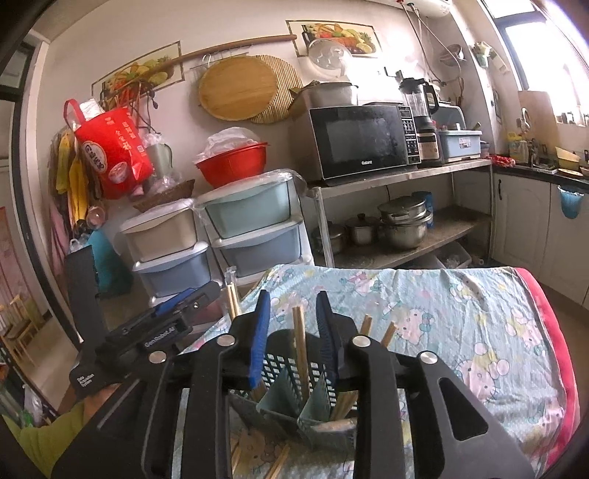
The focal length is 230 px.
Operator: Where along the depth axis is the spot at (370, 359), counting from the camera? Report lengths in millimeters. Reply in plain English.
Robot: Looks like 67mm.
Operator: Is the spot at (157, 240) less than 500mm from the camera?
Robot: No
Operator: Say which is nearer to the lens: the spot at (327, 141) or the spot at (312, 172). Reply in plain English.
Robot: The spot at (327, 141), I think.
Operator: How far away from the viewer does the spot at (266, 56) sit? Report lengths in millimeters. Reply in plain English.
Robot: About 834mm from the camera.
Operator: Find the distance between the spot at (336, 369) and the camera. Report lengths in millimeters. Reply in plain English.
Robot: Looks like 69mm.
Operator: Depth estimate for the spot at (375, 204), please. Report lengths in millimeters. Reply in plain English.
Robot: It's roughly 1172mm from the lens.
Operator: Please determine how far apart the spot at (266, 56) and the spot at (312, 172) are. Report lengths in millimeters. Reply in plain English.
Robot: Close to 685mm.
